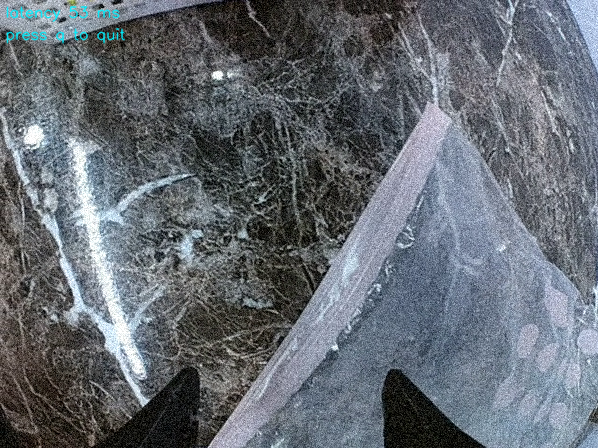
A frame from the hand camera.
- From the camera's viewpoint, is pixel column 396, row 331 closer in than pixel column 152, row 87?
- No
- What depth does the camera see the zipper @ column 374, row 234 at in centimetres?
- About 18.2 centimeters
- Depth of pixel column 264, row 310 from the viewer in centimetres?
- About 16.8 centimeters
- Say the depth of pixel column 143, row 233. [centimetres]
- About 15.5 centimeters
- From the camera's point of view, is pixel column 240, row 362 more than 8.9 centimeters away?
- Yes
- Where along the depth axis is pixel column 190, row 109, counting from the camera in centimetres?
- About 16.1 centimeters
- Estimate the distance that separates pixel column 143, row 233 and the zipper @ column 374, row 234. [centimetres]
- About 12.8 centimeters
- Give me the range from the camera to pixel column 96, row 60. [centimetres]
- About 14.8 centimeters
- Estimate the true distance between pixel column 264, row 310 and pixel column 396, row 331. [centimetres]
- About 8.5 centimeters
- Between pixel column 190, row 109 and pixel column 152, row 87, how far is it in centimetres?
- About 2.7 centimeters
